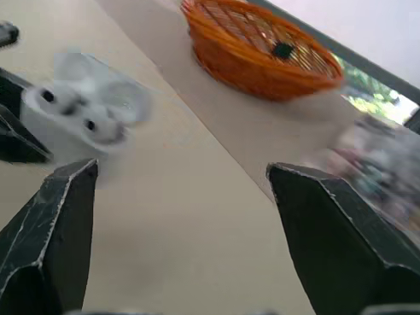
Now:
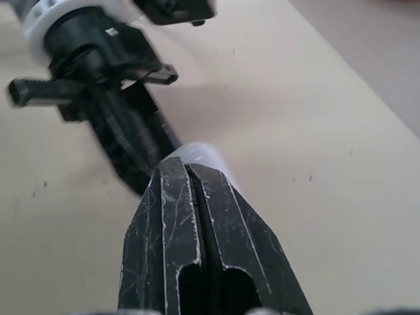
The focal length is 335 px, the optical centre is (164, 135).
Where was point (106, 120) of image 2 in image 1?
moved
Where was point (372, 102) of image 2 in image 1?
[253, 191]
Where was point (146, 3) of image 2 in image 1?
moved
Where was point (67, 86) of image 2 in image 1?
moved
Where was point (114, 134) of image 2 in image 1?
moved
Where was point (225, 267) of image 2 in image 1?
on the gripper
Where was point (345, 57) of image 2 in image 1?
[228, 149]
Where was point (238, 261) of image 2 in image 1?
on the gripper
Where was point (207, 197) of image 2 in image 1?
on the gripper
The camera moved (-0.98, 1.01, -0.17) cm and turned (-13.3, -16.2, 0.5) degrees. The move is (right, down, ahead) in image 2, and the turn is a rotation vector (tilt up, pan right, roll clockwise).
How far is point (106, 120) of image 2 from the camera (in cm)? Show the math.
Match in image 1: it moved, so can't triangulate
Estimated depth: about 17.3 cm
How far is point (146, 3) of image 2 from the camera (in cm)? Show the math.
Match in image 1: it moved, so can't triangulate
Estimated depth: about 17.7 cm
